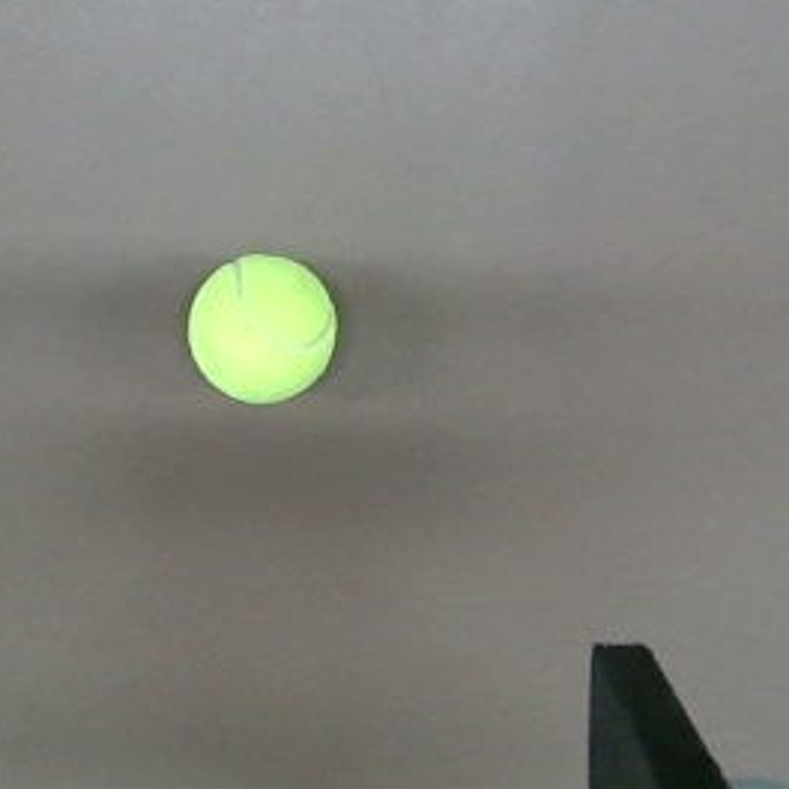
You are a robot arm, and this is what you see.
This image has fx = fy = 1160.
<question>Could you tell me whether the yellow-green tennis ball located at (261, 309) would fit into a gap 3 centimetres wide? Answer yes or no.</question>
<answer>No.</answer>
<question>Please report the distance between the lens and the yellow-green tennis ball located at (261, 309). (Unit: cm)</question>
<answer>46.4 centimetres from the camera.</answer>
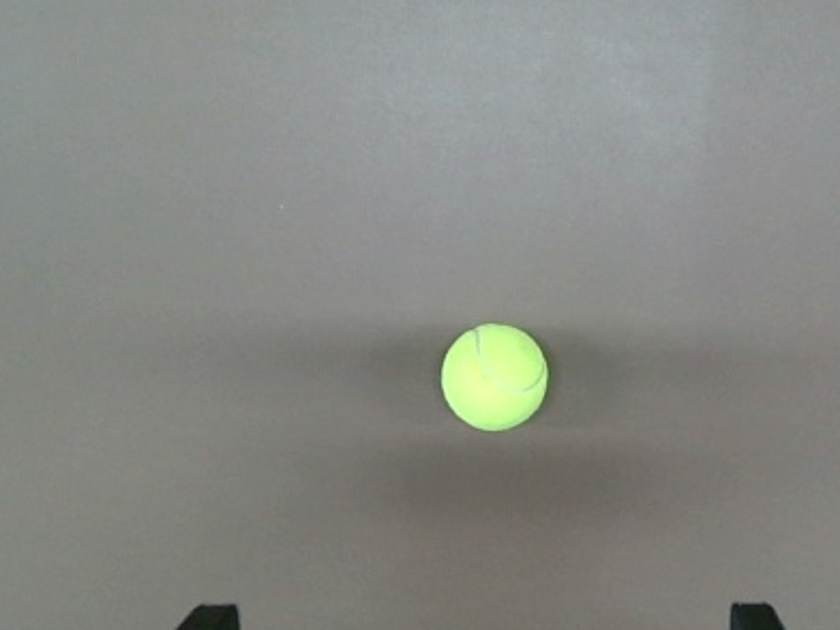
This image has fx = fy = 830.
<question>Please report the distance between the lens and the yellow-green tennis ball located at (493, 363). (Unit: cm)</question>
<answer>46.2 centimetres from the camera.</answer>
